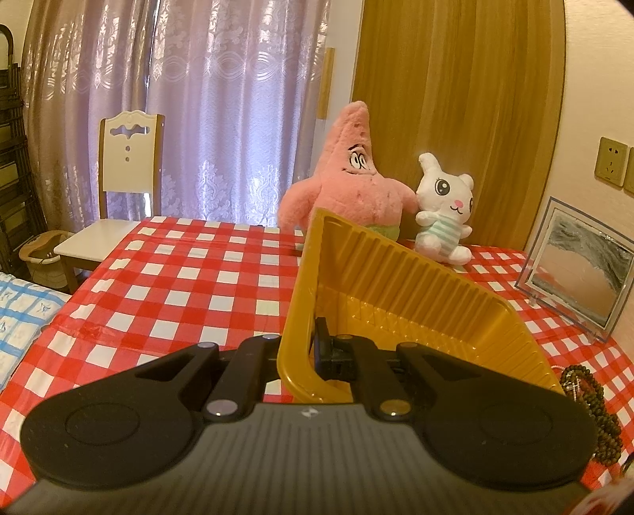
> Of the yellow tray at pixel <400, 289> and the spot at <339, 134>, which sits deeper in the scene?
That would be the spot at <339, 134>.
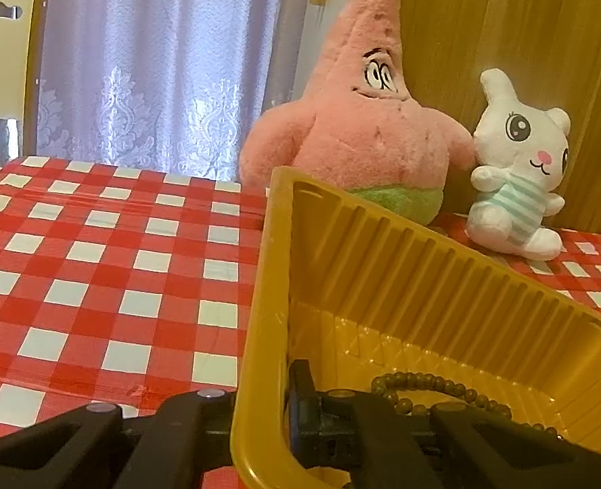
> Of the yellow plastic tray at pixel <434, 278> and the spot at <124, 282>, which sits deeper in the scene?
That would be the spot at <124, 282>.
